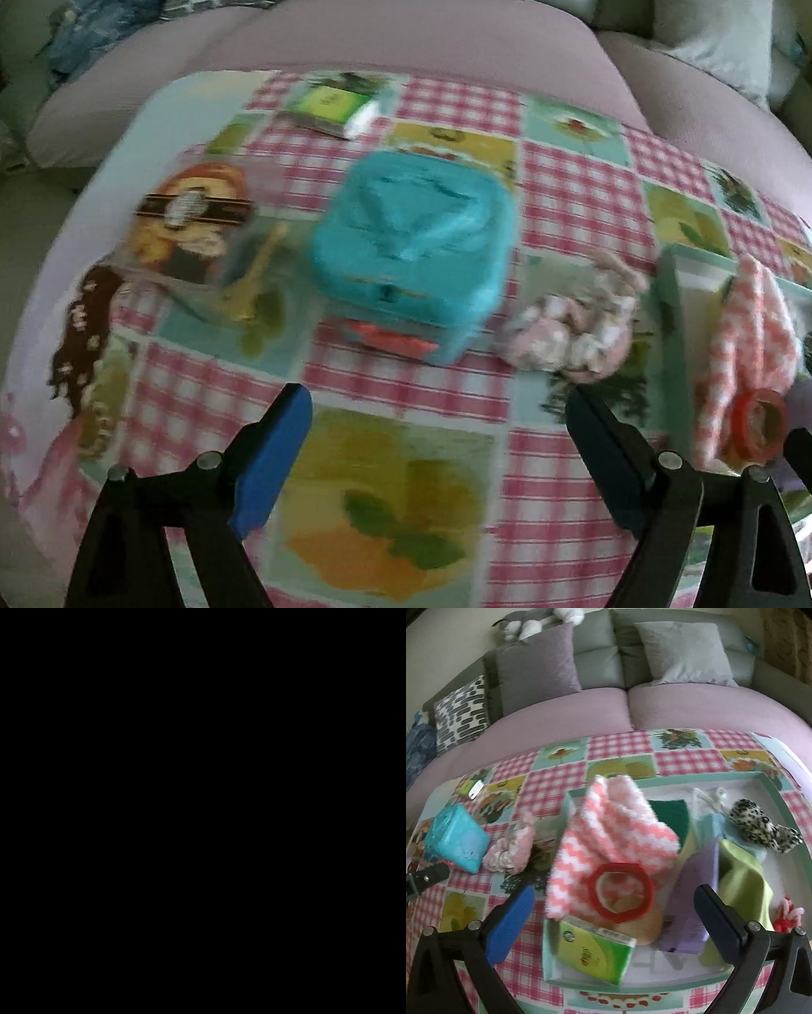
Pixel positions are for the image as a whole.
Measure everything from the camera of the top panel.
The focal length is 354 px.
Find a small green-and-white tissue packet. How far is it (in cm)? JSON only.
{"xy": [335, 108], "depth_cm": 27.1}
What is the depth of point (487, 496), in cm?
17.1
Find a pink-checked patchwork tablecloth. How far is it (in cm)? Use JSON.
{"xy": [553, 519], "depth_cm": 16.5}
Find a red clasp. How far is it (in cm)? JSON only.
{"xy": [395, 340], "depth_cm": 16.7}
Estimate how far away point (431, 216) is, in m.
0.140
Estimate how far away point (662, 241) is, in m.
0.266
